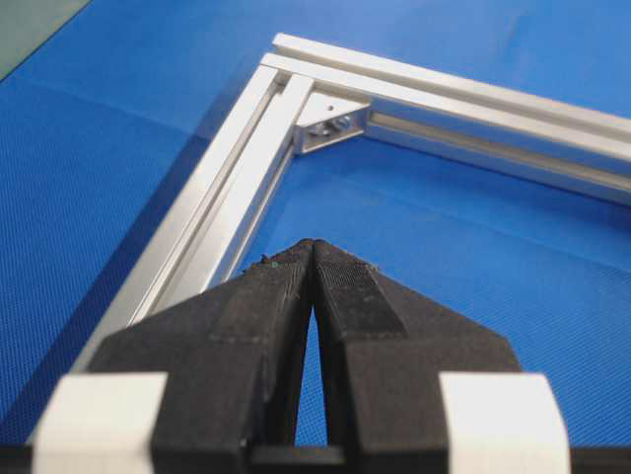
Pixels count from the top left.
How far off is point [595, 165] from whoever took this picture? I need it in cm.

24.7

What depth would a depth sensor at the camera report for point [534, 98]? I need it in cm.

25.2

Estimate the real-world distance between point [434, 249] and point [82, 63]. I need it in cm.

18.0

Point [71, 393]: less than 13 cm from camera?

Yes

